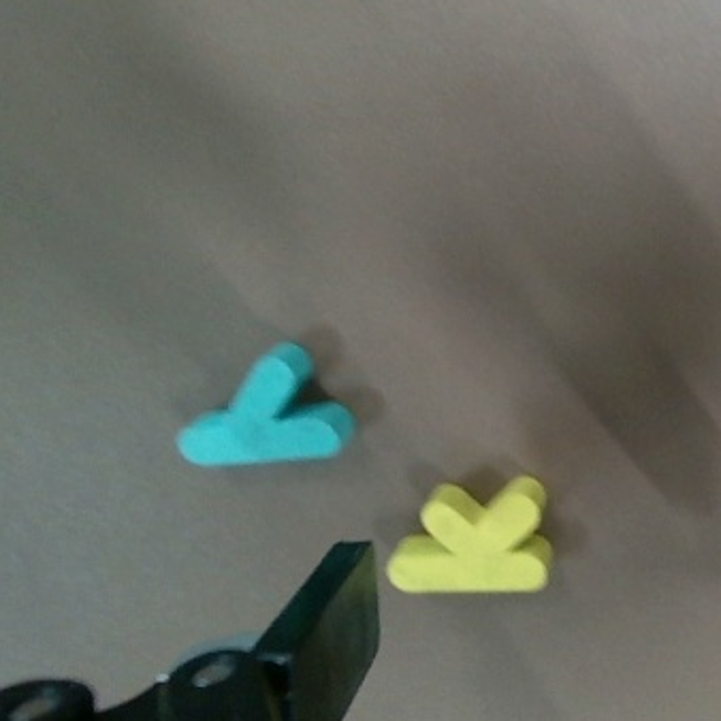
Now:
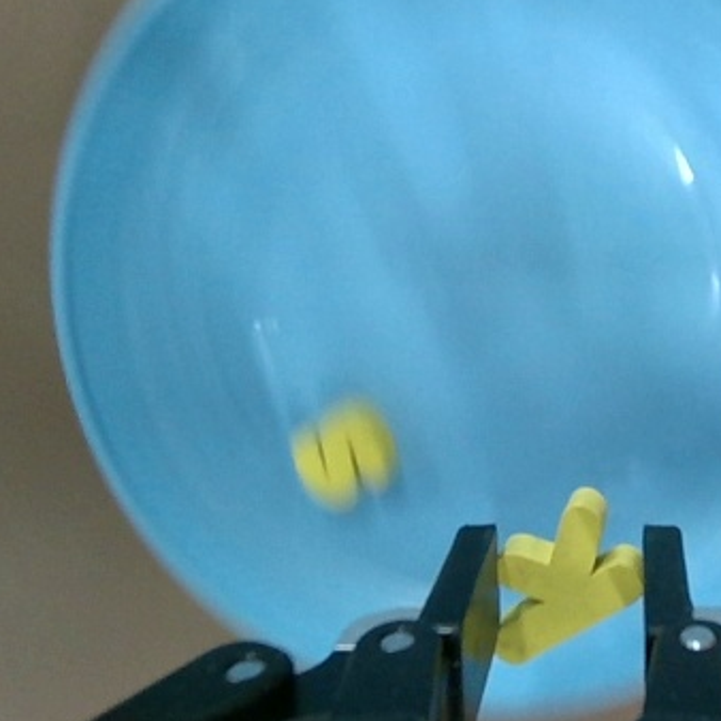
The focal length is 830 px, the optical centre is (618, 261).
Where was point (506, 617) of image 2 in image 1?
moved
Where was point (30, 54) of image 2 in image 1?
out of view
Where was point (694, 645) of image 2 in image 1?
on the gripper
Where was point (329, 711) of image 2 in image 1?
on the gripper
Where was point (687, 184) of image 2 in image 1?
out of view
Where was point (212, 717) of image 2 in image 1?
on the gripper
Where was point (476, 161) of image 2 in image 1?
out of view
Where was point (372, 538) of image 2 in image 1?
out of view
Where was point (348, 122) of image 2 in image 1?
out of view
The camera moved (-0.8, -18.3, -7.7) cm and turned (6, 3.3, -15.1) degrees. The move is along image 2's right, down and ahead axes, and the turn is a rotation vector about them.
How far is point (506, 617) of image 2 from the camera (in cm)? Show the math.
Same point in image 1: it moved, so can't triangulate
Estimated depth ≈ 15.4 cm
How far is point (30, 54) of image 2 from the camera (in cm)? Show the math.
Same point in image 1: out of view, so can't triangulate
Estimated depth ≈ 21.7 cm
